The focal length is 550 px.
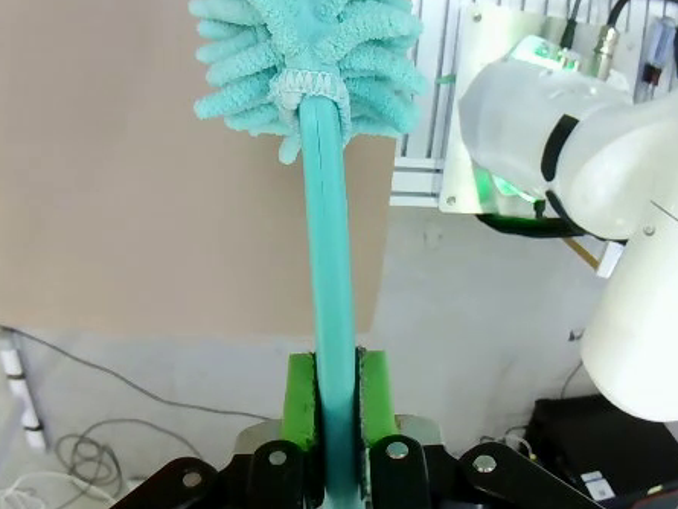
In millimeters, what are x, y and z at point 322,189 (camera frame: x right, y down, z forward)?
(-4, -15, 127)

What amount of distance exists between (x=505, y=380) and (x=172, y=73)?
5.128 feet

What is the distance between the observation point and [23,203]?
43.0cm

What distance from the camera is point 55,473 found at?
1.748 m

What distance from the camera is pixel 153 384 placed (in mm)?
1611

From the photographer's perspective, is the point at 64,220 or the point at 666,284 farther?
the point at 64,220

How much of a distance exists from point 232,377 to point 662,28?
1443 mm

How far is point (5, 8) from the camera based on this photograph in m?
0.356

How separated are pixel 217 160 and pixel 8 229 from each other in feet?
0.677

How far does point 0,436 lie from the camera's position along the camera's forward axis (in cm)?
165.9

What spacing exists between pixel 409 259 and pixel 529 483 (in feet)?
4.492

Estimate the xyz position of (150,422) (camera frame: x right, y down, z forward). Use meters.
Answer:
(-0.609, 0.557, 1.681)

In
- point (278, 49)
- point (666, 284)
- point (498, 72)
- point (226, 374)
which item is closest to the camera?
point (278, 49)

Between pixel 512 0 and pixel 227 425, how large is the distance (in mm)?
1543

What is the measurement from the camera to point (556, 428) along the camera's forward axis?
1668mm

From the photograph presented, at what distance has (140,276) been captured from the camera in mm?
477

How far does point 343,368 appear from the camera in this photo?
0.428 ft

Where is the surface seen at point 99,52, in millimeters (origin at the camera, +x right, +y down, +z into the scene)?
(-187, -158, 387)

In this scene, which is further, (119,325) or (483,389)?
(483,389)

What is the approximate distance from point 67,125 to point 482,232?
1.211 m

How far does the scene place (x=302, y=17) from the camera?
4.90 inches

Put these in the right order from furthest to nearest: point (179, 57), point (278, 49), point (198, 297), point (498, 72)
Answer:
point (498, 72), point (198, 297), point (179, 57), point (278, 49)
